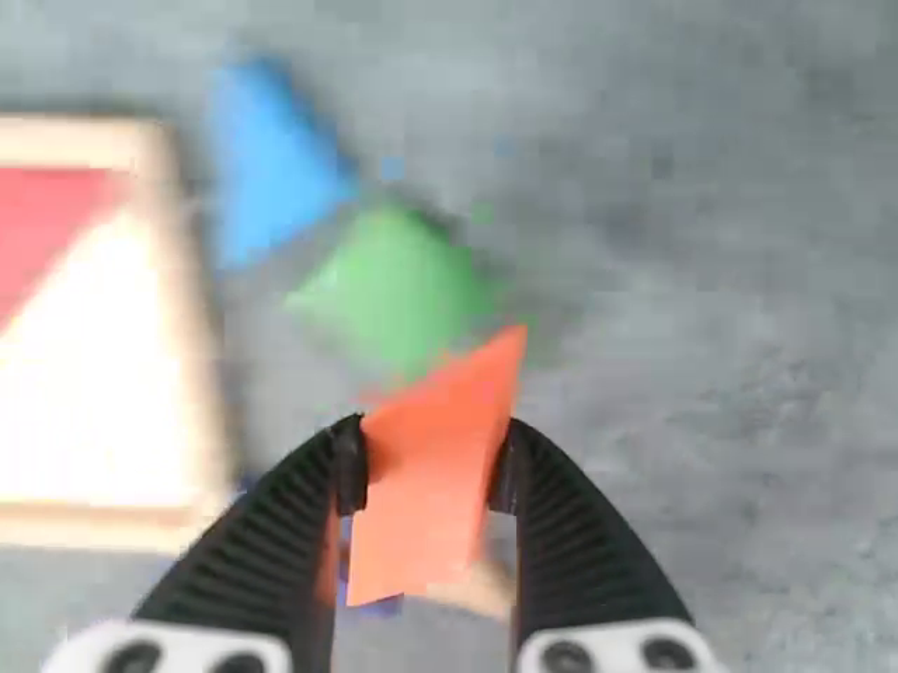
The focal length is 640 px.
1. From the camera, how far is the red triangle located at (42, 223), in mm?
The red triangle located at (42, 223) sits about 150 mm away.
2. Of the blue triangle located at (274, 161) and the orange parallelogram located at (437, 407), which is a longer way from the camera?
The blue triangle is further away.
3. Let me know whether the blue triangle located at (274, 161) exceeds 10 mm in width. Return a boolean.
True
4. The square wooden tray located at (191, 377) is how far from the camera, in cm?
It's roughly 16.8 cm from the lens.
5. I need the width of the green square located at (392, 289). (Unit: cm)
3.8 cm or so.
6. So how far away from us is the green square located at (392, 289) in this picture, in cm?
The camera is 15.7 cm from the green square located at (392, 289).
